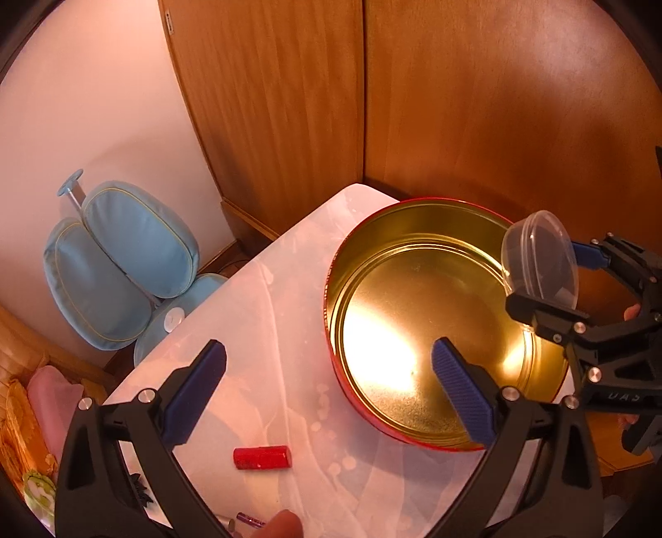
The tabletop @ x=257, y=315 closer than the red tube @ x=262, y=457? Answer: nope
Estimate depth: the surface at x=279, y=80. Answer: From where the picture was taken, the surface at x=279, y=80 is about 371 mm away.
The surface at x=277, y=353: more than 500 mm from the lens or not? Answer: nope
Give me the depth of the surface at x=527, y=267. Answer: The camera sees the surface at x=527, y=267 at a depth of 108 mm.
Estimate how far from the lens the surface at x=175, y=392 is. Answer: Seen from the camera, the surface at x=175, y=392 lies at a depth of 68 mm.
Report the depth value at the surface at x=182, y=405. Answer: From the lens, the surface at x=182, y=405 is about 68 mm away.
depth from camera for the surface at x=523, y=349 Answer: The scene depth at the surface at x=523, y=349 is 235 mm.
